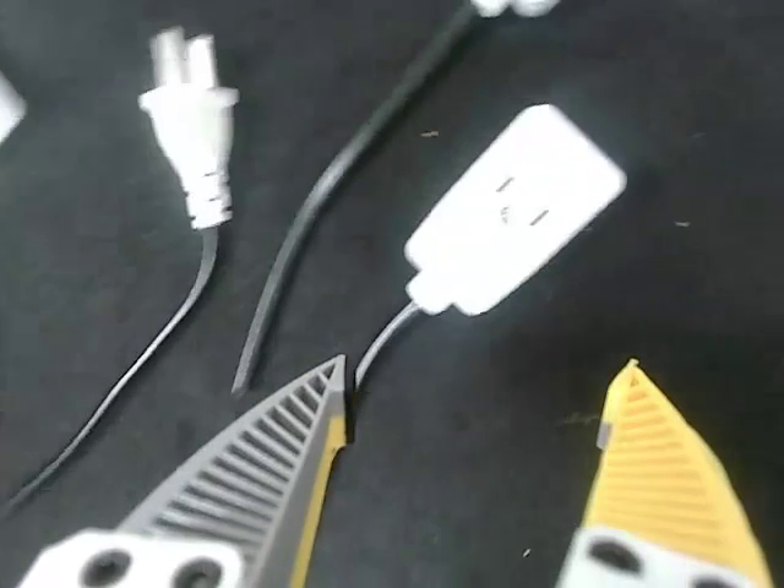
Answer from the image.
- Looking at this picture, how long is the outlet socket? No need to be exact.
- Approximately 64 millimeters
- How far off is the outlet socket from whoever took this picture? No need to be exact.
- Approximately 142 millimeters
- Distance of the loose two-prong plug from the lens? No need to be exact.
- Approximately 159 millimeters
